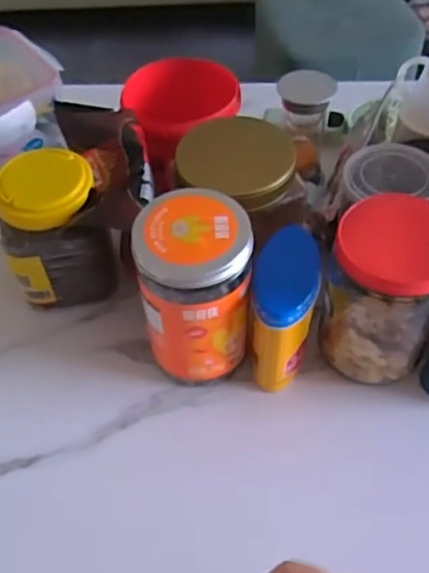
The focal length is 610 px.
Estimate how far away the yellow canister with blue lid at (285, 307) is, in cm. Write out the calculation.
Opposite edges: (285, 226), (285, 386)
Actual size ≈ 14.3 cm
Size in the image = 386 - 226 = 160 px
Depth = focal length · actual size / size in the image = 610 · 14.3 / 160 = 54.5 cm
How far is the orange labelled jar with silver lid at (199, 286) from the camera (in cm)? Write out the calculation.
Opposite edges: (192, 188), (192, 383)
Actual size ≈ 17.3 cm
Size in the image = 383 - 188 = 195 px
Depth = focal length · actual size / size in the image = 610 · 17.3 / 195 = 54.1 cm
